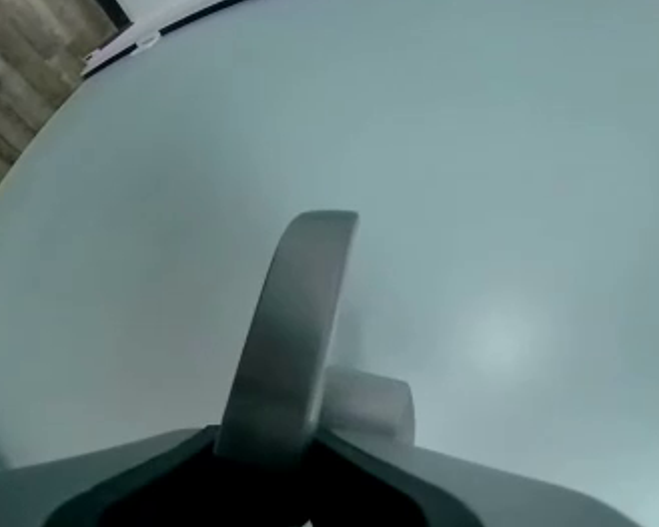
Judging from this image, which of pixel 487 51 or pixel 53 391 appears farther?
pixel 487 51

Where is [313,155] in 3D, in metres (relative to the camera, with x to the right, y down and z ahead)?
(-0.011, -0.085, 0.233)

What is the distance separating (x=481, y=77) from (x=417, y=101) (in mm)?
70

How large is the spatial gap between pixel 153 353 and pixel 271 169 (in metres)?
0.17

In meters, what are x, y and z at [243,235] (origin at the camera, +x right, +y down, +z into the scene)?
(-0.060, -0.020, 0.206)

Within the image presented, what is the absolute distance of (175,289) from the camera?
0.635 ft

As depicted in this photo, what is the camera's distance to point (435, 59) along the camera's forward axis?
10.72 inches

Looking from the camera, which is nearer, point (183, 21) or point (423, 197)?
point (423, 197)

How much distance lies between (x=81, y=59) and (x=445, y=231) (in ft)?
4.12

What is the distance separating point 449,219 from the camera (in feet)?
0.59

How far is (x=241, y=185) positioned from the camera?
0.23 m

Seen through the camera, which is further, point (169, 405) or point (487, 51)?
point (487, 51)

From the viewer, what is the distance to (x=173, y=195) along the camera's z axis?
0.25m

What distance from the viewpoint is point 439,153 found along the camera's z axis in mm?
208

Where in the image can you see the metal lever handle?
[295, 319]

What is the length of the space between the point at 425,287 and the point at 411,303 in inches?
0.47

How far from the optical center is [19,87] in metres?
0.56

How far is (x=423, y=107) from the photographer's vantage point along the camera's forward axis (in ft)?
0.78
